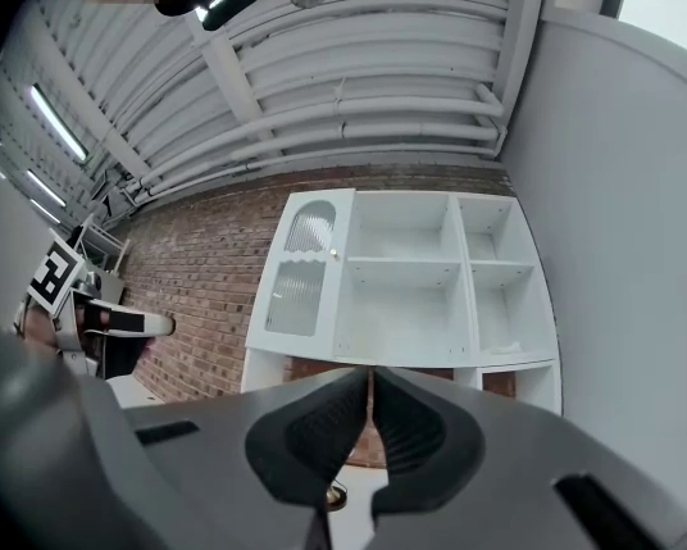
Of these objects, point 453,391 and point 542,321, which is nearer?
point 453,391

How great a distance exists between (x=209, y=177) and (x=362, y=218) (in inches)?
63.46

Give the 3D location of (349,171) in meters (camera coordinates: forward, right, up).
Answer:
(1.345, 0.028, 0.775)

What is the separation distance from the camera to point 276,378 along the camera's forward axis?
2.419 feet

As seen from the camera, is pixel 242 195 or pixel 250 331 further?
pixel 242 195

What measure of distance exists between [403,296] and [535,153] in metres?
1.23

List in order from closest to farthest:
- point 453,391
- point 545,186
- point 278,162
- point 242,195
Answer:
point 453,391
point 545,186
point 278,162
point 242,195

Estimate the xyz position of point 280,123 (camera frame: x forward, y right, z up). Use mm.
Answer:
(1065, -444, 978)

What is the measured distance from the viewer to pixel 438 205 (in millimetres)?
746

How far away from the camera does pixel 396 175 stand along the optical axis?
48.38 inches

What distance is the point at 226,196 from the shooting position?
5.223 feet

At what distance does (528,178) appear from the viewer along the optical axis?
0.81m

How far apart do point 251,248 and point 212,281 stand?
13.98 inches

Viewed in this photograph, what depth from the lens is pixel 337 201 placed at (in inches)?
29.76

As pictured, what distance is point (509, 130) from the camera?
90.3 cm

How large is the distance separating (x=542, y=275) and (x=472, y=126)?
1030 mm

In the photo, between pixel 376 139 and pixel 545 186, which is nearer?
pixel 545 186

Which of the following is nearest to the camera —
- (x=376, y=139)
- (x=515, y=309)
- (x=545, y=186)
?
(x=515, y=309)

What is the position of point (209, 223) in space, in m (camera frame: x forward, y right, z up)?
(1.483, -1.144, 0.422)

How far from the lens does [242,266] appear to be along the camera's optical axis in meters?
1.18

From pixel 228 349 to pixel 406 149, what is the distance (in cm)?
164.7

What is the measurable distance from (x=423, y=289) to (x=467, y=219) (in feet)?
1.29

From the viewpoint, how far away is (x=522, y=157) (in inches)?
33.00
